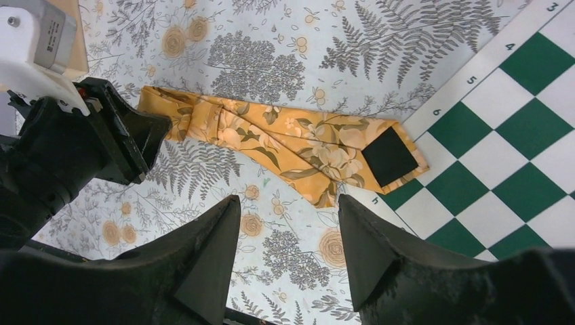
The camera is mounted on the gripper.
Query: How far does the hand have to reach forward to get level with the checkered board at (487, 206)?
Result: 2.1 inches ahead.
Query: Is the tool tip left of the checkered board? Yes or no?
Result: Yes.
Query: How far ahead along the tool axis is the floral cloth at (306, 143) from the TCP?
Result: 5.4 inches forward.
Query: how far is the floral cloth at (306, 143) off the gripper centerline, left or right?
Result: Around 0.7 inches to the right.
